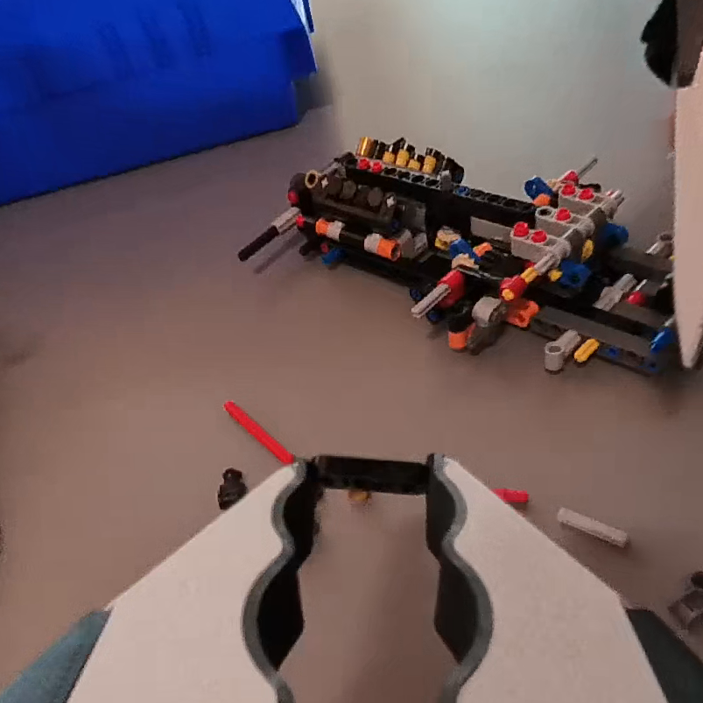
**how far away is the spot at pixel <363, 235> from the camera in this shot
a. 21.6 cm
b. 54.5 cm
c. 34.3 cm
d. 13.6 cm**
c.

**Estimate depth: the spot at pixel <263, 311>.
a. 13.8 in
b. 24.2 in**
a.

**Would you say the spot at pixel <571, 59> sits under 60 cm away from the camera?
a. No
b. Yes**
b.

